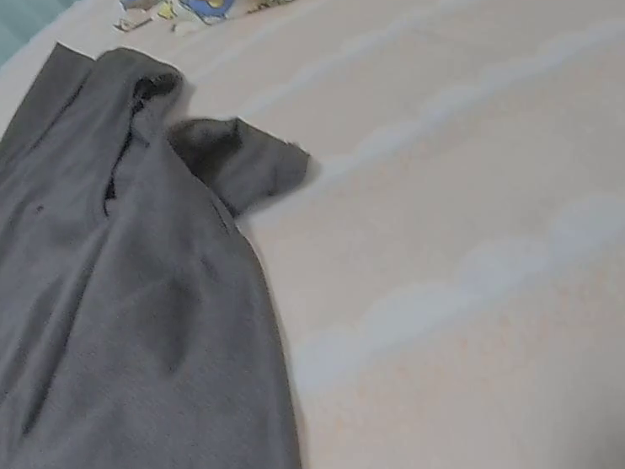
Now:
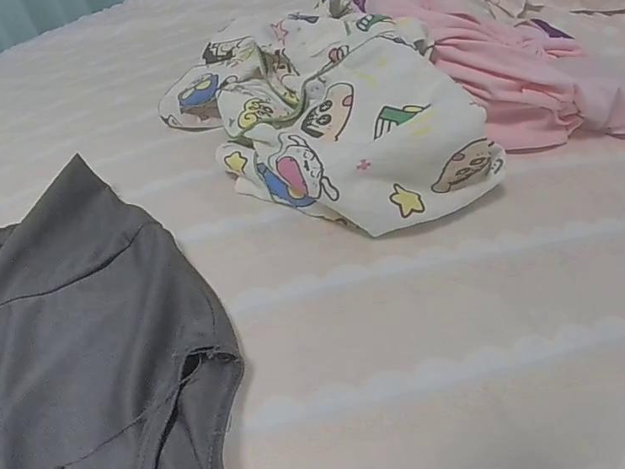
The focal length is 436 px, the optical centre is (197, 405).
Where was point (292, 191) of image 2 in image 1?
[211, 1]
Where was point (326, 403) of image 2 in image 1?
[258, 101]
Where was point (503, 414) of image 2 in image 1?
[436, 38]
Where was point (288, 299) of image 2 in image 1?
[220, 64]
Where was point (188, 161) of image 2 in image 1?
[140, 40]
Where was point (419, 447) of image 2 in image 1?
[353, 86]
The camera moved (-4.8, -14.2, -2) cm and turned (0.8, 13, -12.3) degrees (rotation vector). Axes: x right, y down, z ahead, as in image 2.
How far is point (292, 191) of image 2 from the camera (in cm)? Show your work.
Match in image 1: (211, 1)
Lens distortion: too large to triangulate
Depth by eye ≈ 27.4 cm
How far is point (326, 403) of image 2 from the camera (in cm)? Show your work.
Match in image 1: (258, 101)
Lens distortion: too large to triangulate
Depth by eye ≈ 21.8 cm
